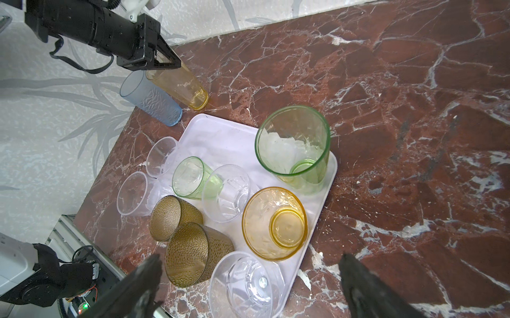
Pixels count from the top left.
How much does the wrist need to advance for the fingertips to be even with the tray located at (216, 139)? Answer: approx. 35.3cm
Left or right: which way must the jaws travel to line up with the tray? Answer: left
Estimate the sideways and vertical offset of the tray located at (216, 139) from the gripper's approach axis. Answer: left 8.2cm; down 6.7cm
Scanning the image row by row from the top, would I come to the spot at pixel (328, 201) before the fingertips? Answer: yes
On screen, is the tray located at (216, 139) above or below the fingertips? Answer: above
